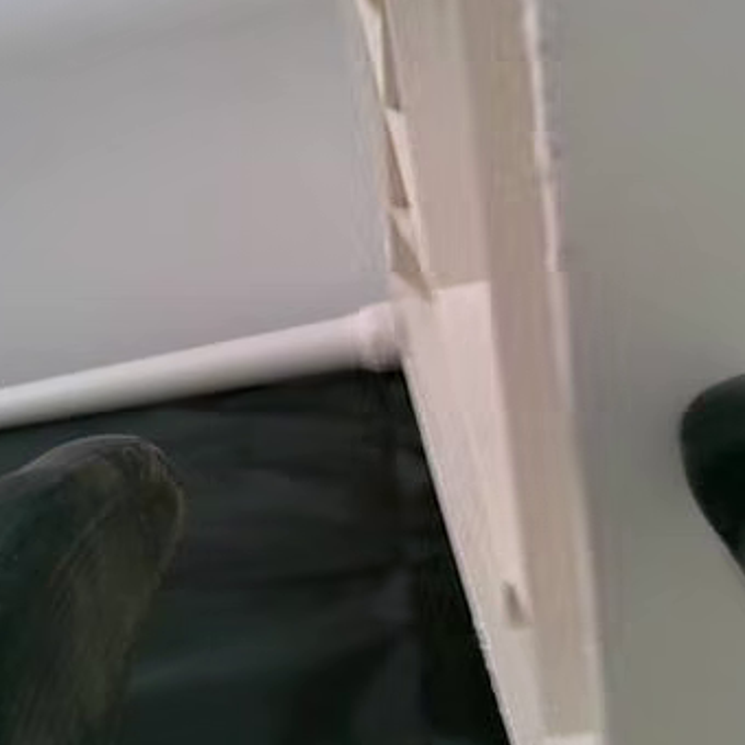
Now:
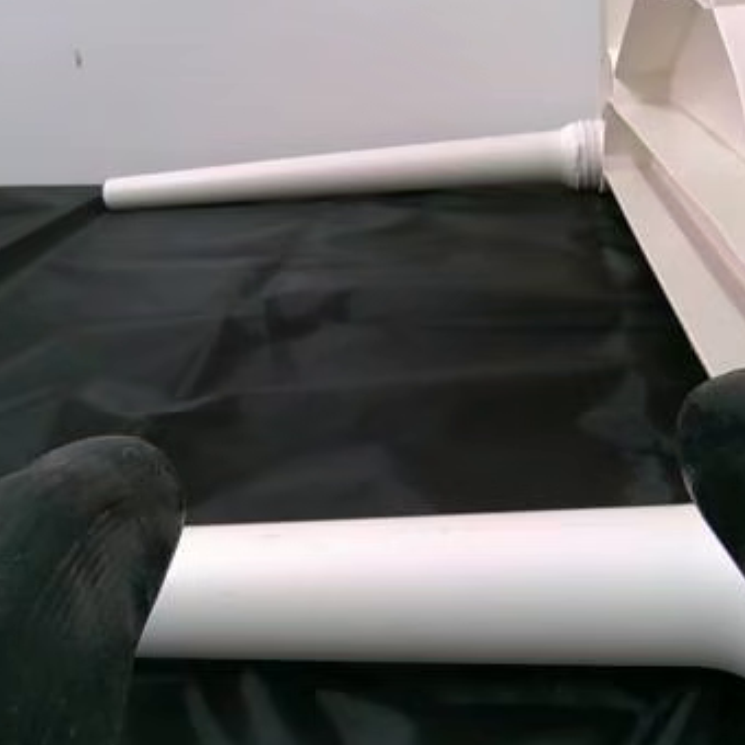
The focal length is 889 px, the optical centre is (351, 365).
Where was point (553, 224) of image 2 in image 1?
[348, 424]
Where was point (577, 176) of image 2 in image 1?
[375, 361]
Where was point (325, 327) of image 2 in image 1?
hidden
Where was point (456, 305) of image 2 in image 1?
[235, 552]
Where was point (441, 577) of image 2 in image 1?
out of view
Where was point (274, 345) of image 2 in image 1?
hidden
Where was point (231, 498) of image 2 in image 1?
out of view
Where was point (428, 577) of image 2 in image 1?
out of view
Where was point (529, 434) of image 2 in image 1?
out of view
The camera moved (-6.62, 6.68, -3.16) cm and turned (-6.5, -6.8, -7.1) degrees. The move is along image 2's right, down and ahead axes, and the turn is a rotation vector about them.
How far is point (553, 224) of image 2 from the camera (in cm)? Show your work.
In image 1: (348, 424)
Lens distortion: small
With the camera's turn undone = (348, 424) rotated by (6.5, 6.8, 7.1) degrees = (453, 329)
Shift in y = 329 − 224 = 105 px
Pixels from centre = 329 − 365 = -36 px
Depth = (focal length × move down − pixels from centre × move ahead) ÷ shift = (889 × 6.68 − (-36) × (-3.16)) ÷ 105 = (5938.52 − 113.76) ÷ 105 = 5824.76 ÷ 105 = 55.5 cm
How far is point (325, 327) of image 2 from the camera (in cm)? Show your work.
In image 1: hidden, so can't triangulate
Depth by eye ≈ 44.7 cm
